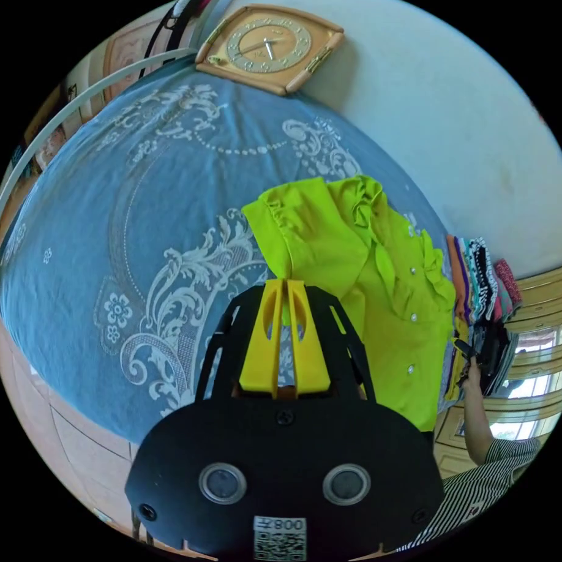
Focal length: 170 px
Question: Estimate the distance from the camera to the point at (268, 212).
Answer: 29.0 cm.

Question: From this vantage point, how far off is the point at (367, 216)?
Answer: 37.5 cm.

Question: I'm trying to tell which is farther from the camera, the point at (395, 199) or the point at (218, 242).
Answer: The point at (395, 199).

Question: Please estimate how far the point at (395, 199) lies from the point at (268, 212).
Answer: 57.7 cm.

